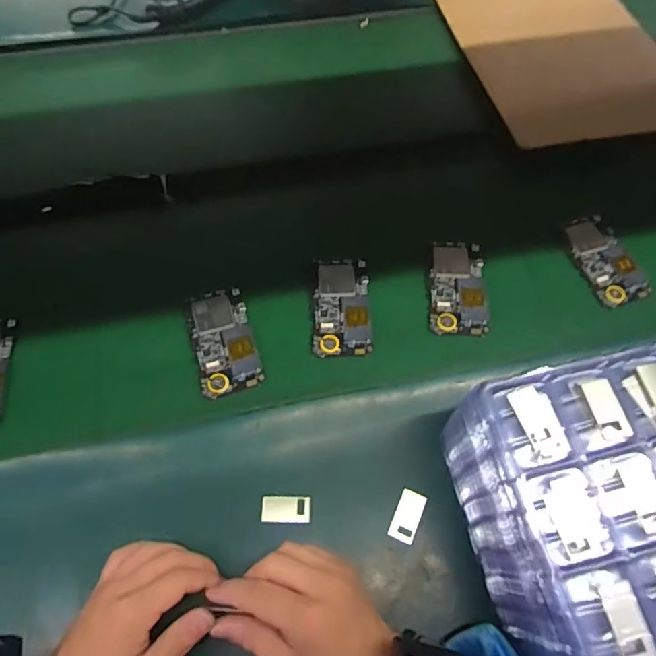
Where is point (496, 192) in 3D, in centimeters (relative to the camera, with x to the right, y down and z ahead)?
(21.8, -17.5, 67.2)

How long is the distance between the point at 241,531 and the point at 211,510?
0.04 meters

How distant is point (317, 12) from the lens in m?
0.85

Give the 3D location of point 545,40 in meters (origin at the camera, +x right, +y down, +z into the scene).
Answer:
(0.330, -0.438, 0.787)

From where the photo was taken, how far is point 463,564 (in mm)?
462

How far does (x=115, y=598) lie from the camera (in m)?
0.38

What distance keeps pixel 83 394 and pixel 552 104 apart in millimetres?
699

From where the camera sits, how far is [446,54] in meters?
0.80

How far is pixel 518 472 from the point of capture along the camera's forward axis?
353mm

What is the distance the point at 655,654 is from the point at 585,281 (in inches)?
15.54

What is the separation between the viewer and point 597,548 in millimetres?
339

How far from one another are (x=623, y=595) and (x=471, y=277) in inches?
14.03

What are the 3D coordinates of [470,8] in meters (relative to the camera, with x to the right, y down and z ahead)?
(0.232, -0.521, 0.844)

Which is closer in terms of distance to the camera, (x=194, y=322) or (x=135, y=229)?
(x=194, y=322)

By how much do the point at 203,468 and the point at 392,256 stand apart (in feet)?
1.15

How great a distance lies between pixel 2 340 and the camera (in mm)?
556

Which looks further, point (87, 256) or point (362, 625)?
point (87, 256)

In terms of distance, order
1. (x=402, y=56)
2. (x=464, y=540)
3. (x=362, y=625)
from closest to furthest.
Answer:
(x=362, y=625) → (x=464, y=540) → (x=402, y=56)

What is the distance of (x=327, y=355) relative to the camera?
0.55 meters

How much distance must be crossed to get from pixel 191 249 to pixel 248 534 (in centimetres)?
35.9

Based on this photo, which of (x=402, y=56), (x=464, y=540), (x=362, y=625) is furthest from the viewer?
(x=402, y=56)

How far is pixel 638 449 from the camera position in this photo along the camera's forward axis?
1.197ft

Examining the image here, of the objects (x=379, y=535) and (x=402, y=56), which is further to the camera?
(x=402, y=56)
